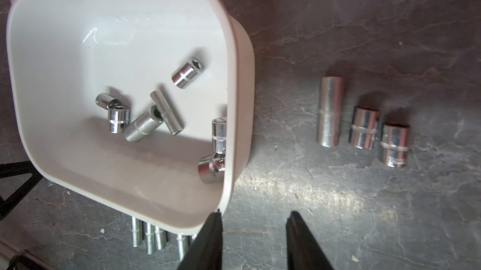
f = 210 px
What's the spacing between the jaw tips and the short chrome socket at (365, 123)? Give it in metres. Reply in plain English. The short chrome socket at (365, 123) is located 0.099 metres from the end effector's fingertips.
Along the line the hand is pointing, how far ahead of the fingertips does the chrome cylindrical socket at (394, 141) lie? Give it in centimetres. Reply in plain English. Projected onto the approach axis, the distance from the fingertips to the chrome cylindrical socket at (394, 141) comes to 5.2 centimetres.
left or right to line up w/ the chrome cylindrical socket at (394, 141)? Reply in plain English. Horizontally, the chrome cylindrical socket at (394, 141) is offset from the gripper to the right.
